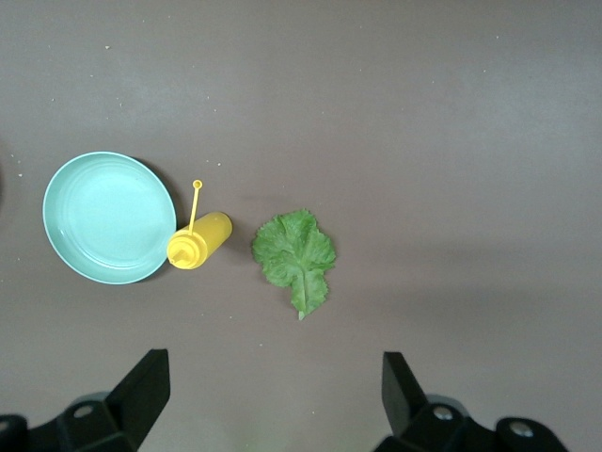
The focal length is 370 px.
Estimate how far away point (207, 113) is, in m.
0.525
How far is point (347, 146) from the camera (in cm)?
52.9
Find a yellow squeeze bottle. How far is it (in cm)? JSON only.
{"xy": [195, 242], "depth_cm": 40.8}
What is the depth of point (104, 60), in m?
0.514
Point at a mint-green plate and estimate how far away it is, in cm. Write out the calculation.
Position in the image: (109, 212)
Edges: (88, 277), (128, 157)
Size in pixels = √((128 - 88)² + (277 - 157)²) = 126 px
Physical size ≈ 19.6 cm
Depth = focal length · physical size / size in pixels = 370 · 19.6 / 126 = 57.6 cm
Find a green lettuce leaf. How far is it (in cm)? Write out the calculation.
Position in the image: (293, 253)
Edges: (270, 220), (326, 296)
Size in pixels = √((326 - 270)² + (296 - 220)²) = 94 px
Physical size ≈ 14.6 cm
Depth = focal length · physical size / size in pixels = 370 · 14.6 / 94 = 57.5 cm
